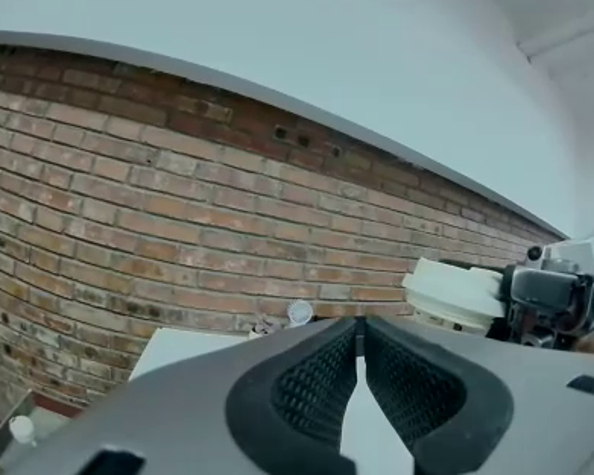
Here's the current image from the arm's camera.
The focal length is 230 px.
Q1. Now determine: the spot at pixel (x=550, y=164) or the spot at pixel (x=199, y=235), which is farther from the camera?
1. the spot at pixel (x=550, y=164) 2. the spot at pixel (x=199, y=235)
A1. 1.

Q2. From the camera, how far is the spot at pixel (x=334, y=110)?
1. 11.7 in 2. 21.9 in
A2. 2.

Q3. quick check: the spot at pixel (x=293, y=160) or the spot at pixel (x=499, y=225) closer to cam?
1. the spot at pixel (x=499, y=225) 2. the spot at pixel (x=293, y=160)
A3. 2.

Q4. For the log: distance between the spot at pixel (x=550, y=164) and the spot at pixel (x=199, y=235)?
1. 88.2 in 2. 51.1 in 3. 29.6 in
A4. 1.

Q5. What is the distance between the camera and the spot at pixel (x=467, y=64)?
1. 27.2 in 2. 14.5 in
A5. 1.

Q6. distance from camera to the spot at pixel (x=407, y=266)?
1. 32.8 in 2. 91.9 in 3. 54.9 in 4. 19.6 in
A6. 1.

Q7. What's the length of the vector from the spot at pixel (x=499, y=225) to the spot at pixel (x=407, y=266)?
1. 17.7 in 2. 30.8 in
A7. 2.

